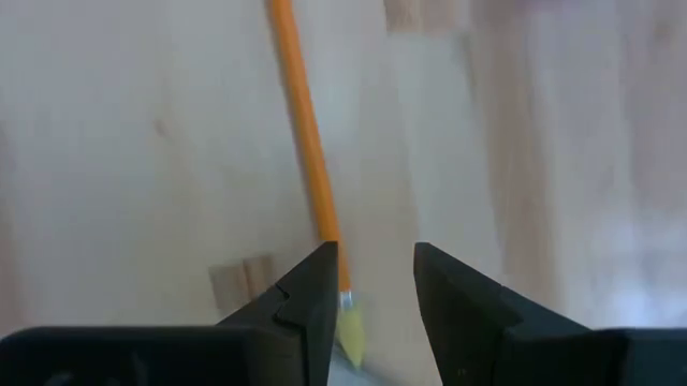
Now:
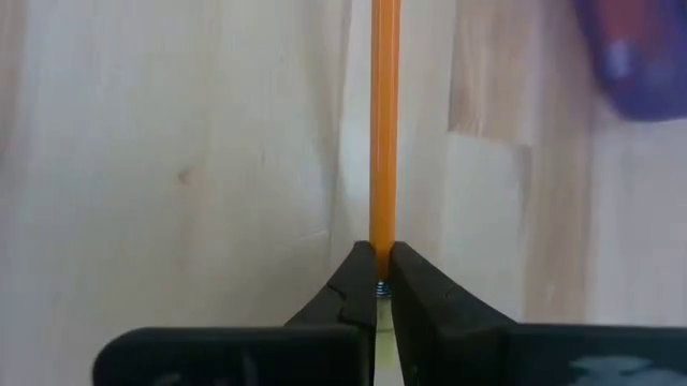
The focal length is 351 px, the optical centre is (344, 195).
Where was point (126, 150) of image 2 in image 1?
[98, 114]
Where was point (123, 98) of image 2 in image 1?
[79, 64]
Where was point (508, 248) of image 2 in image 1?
[466, 126]
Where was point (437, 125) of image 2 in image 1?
[378, 28]
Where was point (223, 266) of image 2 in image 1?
[220, 197]
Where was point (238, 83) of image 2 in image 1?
[182, 26]
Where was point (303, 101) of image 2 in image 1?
[248, 31]
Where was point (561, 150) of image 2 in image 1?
[496, 26]
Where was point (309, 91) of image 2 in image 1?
[251, 20]
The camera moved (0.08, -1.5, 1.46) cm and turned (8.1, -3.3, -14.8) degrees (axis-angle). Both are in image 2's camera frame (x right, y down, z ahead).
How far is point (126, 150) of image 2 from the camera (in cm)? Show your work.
Same point in image 1: (98, 114)
Lens distortion: small
With the camera's turn undone = (98, 114) rotated by (-8.1, 3.3, 14.8) degrees = (155, 113)
Shift in y = 113 − 150 = -37 px
Pixels from centre = 113 − 195 = -82 px
Depth = (focal length × move down − pixels from centre × move ahead) ÷ shift = (351 × (-1.5) − (-82) × 1.46) ÷ (-37) = (-526.5 − (-119.72)) ÷ (-37) = -406.78 ÷ (-37) = 11.0 cm
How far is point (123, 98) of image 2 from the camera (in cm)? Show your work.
Same point in image 1: (79, 64)
Lens distortion: small
With the camera's turn undone = (79, 64) rotated by (-8.1, 3.3, 14.8) degrees = (154, 67)
Shift in x = 154 − 123 = 31 px
Pixels from centre = 154 − 344 = -190 px
Depth = (focal length × move right − pixels from centre × move ahead) ÷ shift = (351 × 0.08 − (-190) × 1.46) ÷ 31 = (28.08 − (-277.4)) ÷ 31 = 305.48 ÷ 31 = 9.9 cm
